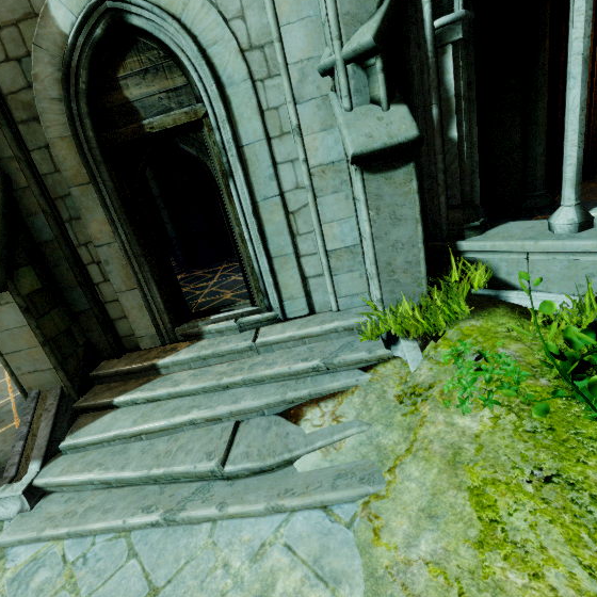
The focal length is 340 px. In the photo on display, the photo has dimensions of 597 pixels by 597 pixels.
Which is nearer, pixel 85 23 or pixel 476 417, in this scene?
pixel 476 417

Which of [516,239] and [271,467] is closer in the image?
[271,467]

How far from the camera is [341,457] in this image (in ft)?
10.6

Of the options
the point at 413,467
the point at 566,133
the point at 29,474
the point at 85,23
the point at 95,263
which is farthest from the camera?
the point at 95,263

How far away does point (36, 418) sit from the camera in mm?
4148

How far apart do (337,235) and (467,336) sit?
187 centimetres

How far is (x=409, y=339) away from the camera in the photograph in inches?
137

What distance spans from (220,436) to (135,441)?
1.09 meters

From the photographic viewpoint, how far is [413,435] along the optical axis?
306 cm

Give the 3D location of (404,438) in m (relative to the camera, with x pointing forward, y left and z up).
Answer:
(3.10, -0.94, -1.25)

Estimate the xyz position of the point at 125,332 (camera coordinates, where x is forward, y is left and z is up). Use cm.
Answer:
(489, 255, -49)

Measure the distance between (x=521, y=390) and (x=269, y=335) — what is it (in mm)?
2755

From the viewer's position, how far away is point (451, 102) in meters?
3.66

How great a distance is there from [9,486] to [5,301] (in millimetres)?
2074

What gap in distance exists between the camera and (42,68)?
3.64 m

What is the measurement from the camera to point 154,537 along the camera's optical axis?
9.73 feet

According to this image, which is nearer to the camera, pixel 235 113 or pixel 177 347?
pixel 235 113

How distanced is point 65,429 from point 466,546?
4.43 metres

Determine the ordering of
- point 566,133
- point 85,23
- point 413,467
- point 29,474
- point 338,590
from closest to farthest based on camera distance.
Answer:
point 338,590, point 413,467, point 566,133, point 85,23, point 29,474

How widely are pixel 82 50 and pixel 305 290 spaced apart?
3.69 metres

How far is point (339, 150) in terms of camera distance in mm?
3962

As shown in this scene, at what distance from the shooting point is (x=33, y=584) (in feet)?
9.17

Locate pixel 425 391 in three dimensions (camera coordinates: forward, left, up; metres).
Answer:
(3.34, -1.22, -0.90)
